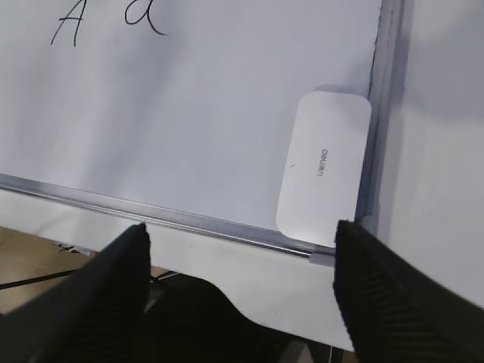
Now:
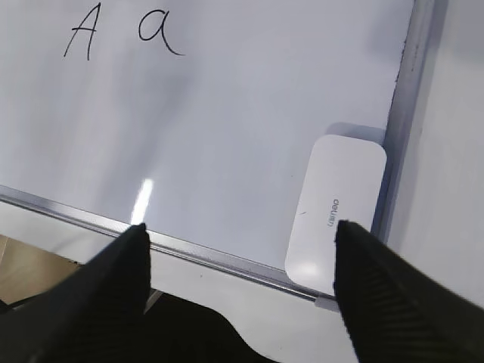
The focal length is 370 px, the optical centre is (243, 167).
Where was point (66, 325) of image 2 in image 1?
on the gripper
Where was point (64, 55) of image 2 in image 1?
[51, 43]
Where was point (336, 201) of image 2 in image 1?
[324, 151]
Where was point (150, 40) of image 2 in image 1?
[136, 24]
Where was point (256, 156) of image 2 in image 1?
[244, 123]
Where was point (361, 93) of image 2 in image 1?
[342, 57]
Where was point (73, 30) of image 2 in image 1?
[60, 20]
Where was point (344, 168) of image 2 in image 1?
[330, 121]
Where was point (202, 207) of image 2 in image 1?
[190, 176]
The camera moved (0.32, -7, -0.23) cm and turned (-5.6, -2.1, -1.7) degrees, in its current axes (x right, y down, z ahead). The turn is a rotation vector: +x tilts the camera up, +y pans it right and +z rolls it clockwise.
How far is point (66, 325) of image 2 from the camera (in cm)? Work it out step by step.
Same point in image 1: it moves with the camera, so can't triangulate
Depth by eye ≈ 6.8 cm
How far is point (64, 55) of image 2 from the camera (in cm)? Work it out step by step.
Same point in image 1: (51, 43)
Lens distortion: small
Corrected for the turn = (51, 43) rotated by (5.6, 2.1, 1.7) degrees = (65, -2)
Disparity in y = -2 - 55 = -57 px
Pixels from centre = -2 - 167 = -169 px
Depth = (focal length · move down - pixels from centre · move ahead) / disparity = (370 · (-7) - (-169) · (-0.23)) / (-57) = (-2590 - 38.87) / (-57) = -2628.87 / (-57) = 46.1 cm
